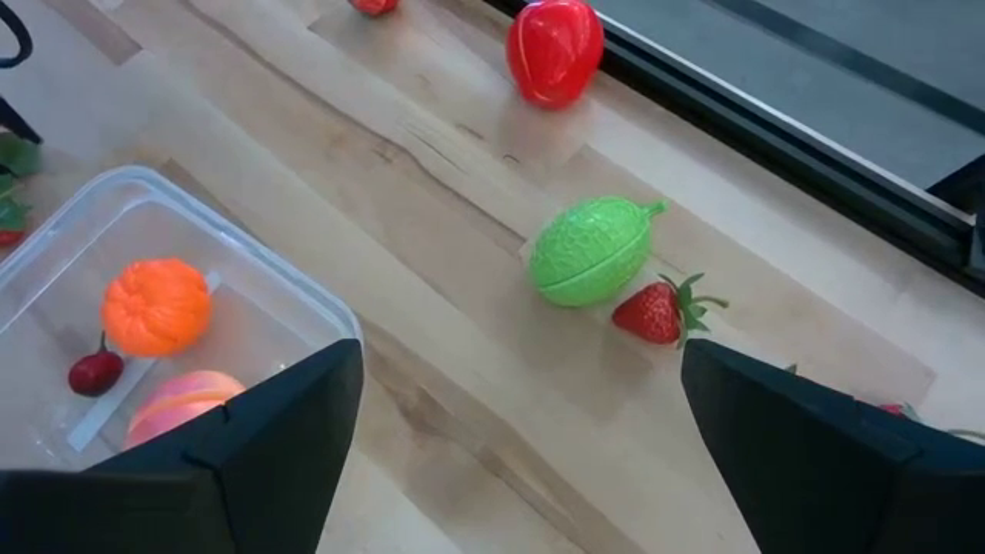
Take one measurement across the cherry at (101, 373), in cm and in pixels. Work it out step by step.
Physical size ≈ 2.0 cm
Opposite edges: (83, 357), (113, 383)
Size in the image = √((113 − 83)² + (383 − 357)²) = 40 px
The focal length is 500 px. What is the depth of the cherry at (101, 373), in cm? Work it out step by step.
Depth = focal length × physical size / size in the image = 500 × 2.0 / 40 = 25.0 cm
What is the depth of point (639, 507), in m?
0.241
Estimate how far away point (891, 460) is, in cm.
6.0
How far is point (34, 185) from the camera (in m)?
0.328
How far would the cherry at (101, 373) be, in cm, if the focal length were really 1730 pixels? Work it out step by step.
Depth = focal length × physical size / size in the image = 1730 × 2.0 / 40 = 86.5 cm
